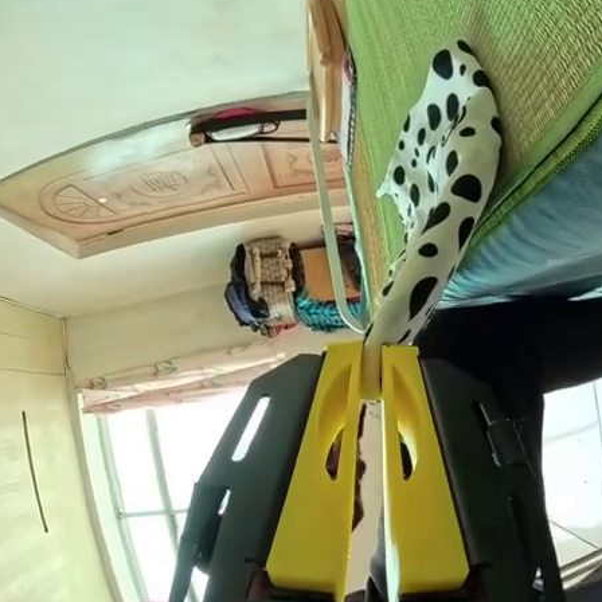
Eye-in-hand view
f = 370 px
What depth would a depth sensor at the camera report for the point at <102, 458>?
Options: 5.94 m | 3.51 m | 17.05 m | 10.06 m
3.51 m
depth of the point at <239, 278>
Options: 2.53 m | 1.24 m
2.53 m
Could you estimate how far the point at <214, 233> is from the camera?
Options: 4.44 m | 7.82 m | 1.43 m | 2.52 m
2.52 m
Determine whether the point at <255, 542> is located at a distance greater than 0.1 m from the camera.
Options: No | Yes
No
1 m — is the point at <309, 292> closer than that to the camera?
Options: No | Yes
No
